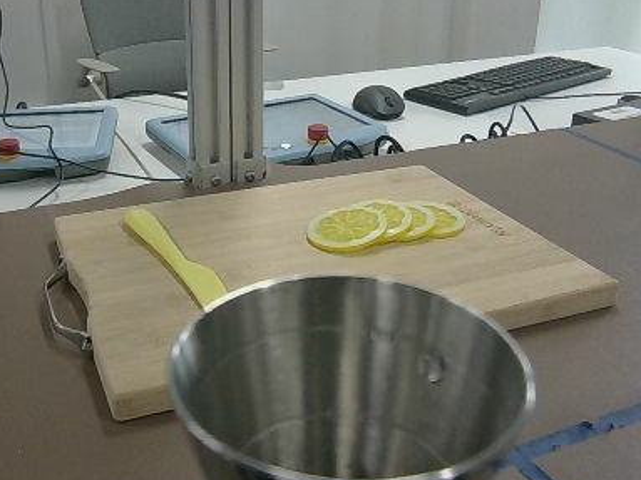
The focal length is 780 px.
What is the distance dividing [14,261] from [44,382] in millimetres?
157

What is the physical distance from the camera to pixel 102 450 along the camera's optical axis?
38.3cm

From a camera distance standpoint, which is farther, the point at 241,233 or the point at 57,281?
the point at 241,233

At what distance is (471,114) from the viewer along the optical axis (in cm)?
128.3

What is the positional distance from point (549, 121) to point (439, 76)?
1.043 feet

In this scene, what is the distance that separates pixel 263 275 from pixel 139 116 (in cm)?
78.4

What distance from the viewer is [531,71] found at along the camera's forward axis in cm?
149.3

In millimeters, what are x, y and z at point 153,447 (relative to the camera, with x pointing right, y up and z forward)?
(-83, -102, 387)

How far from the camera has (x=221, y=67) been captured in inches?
25.13

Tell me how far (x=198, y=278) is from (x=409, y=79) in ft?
3.504

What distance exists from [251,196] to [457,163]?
237 mm

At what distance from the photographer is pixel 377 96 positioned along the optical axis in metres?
1.267

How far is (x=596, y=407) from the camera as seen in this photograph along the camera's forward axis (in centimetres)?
43.2

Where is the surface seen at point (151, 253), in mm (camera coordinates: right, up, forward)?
(-117, -9, 533)

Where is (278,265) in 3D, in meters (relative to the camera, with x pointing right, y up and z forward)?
(-0.028, -0.017, 0.527)

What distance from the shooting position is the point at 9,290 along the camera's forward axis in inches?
20.40

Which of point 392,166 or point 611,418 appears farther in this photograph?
point 392,166

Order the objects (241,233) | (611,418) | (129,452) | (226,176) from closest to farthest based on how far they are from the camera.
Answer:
(129,452)
(611,418)
(241,233)
(226,176)

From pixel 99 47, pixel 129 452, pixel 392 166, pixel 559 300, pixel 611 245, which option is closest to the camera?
pixel 129 452

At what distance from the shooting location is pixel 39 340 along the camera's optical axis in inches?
18.36

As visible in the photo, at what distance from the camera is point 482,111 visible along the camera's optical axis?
1300 mm

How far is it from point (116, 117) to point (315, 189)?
57.1cm

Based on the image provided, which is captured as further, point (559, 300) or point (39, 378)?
point (559, 300)
